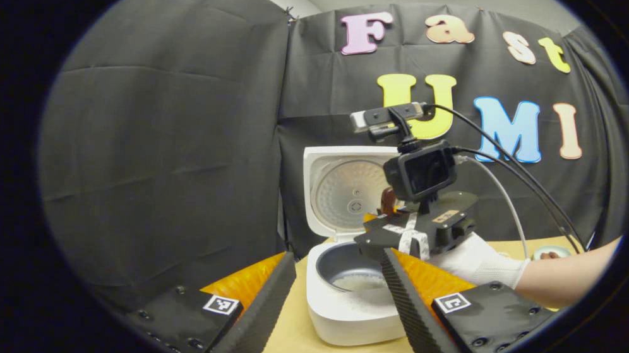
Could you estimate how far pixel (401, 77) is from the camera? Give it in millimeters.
about 772 millimeters
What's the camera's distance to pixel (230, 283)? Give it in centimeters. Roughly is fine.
about 10 centimeters
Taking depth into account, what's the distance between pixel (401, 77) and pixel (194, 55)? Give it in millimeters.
about 931 millimeters
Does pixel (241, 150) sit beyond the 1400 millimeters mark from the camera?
no
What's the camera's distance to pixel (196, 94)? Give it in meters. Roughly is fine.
about 0.63 meters
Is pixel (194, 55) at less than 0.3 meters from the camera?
no
